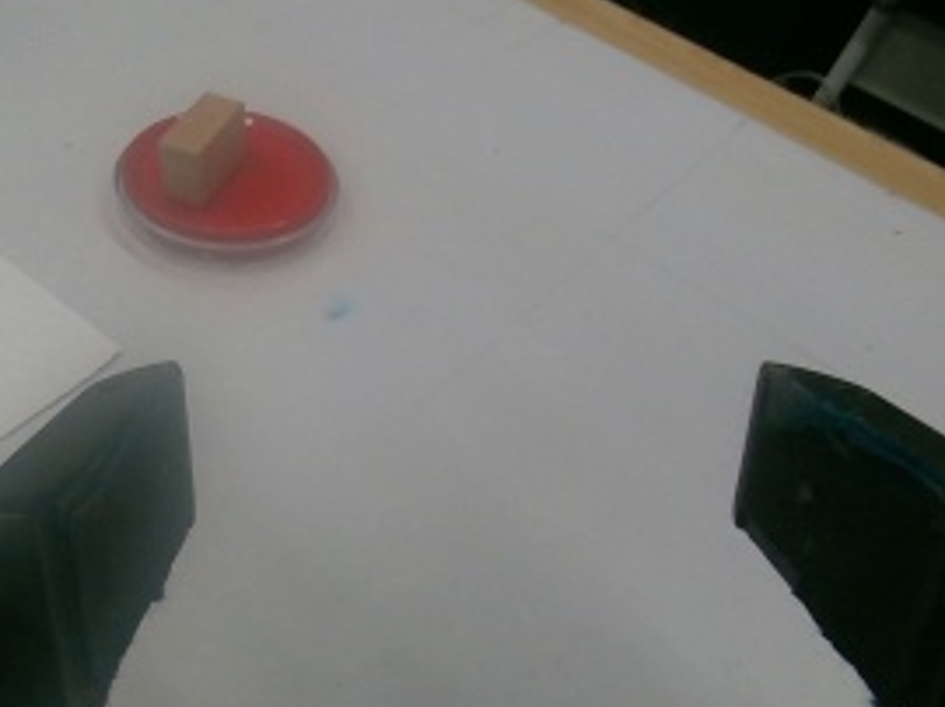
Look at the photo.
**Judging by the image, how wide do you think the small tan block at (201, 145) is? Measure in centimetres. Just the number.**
2.7

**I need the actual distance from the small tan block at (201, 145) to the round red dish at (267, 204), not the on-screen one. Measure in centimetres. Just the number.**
3.2

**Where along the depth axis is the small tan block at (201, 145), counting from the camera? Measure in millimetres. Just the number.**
248

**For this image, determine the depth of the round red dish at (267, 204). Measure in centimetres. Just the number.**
27.0

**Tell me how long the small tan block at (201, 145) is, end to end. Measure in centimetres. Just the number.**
3.9

